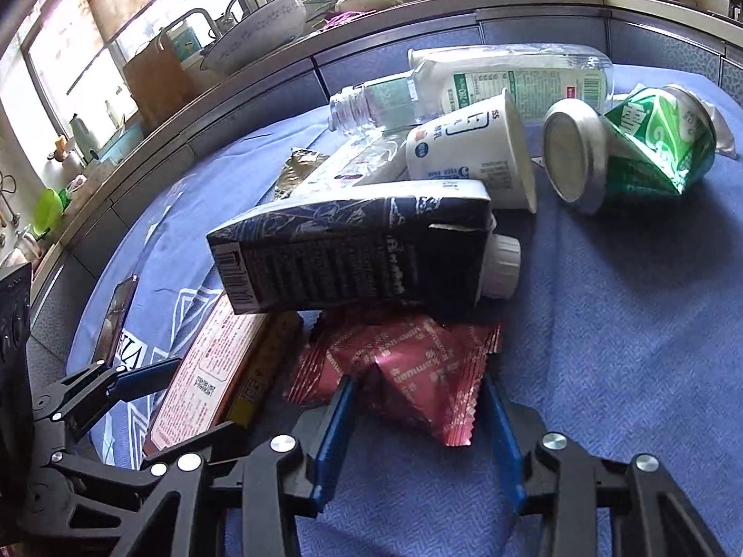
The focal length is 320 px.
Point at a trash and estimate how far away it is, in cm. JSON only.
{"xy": [425, 367], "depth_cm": 11.4}
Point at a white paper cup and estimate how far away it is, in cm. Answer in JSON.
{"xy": [478, 141], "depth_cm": 14.2}
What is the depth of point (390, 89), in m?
0.185
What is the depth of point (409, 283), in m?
0.122
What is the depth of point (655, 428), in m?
0.095
